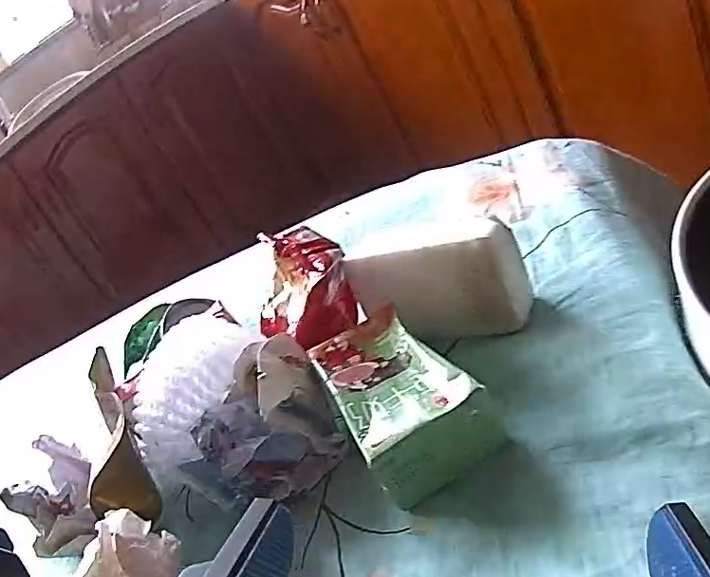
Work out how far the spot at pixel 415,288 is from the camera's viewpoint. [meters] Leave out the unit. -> 0.259
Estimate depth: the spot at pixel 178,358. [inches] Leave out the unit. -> 10.2
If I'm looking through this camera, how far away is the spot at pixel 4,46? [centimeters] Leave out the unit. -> 161.2
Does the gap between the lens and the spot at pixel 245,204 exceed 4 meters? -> No
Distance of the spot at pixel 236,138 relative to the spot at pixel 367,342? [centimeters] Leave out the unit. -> 144.1
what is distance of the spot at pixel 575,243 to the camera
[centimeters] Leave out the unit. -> 27.2
